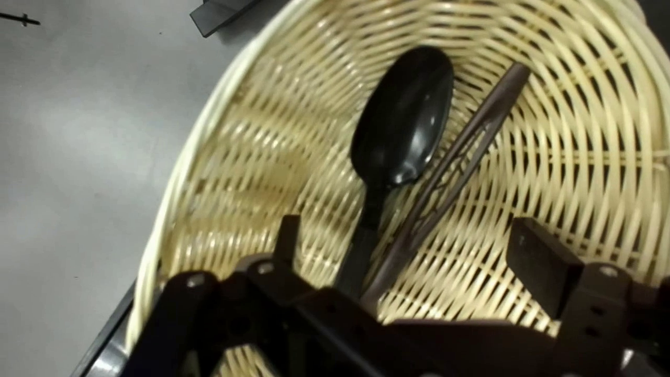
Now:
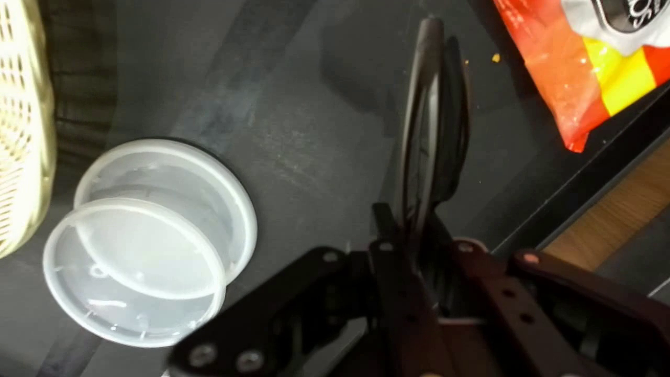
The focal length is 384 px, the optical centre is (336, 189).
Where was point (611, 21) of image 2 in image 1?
out of view
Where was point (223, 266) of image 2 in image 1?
out of view
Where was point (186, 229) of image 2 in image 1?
out of view
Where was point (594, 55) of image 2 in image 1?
out of view
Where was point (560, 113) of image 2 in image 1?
out of view
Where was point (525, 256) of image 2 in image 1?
on the gripper
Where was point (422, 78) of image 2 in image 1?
moved
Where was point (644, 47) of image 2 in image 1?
out of view
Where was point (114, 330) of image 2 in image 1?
out of view
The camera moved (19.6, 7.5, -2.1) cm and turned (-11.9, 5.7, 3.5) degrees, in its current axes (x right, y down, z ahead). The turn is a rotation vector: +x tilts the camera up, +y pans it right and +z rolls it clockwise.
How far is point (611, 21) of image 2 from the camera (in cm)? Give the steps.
Same point in image 1: out of view, so can't triangulate
Depth ≈ 16.7 cm
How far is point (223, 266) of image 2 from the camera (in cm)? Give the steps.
Same point in image 1: out of view, so can't triangulate
Depth ≈ 27.4 cm
